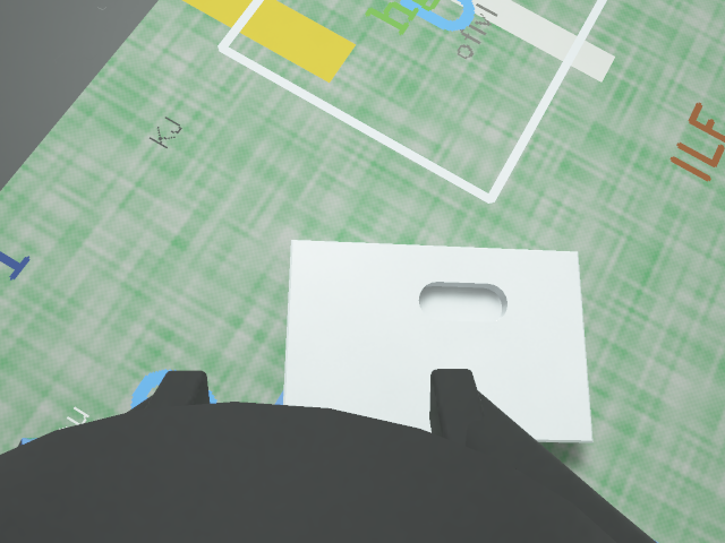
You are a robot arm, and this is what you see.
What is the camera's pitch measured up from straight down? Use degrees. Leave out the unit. 16
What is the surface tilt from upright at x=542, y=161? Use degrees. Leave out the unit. 90
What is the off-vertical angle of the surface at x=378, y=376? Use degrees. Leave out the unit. 90
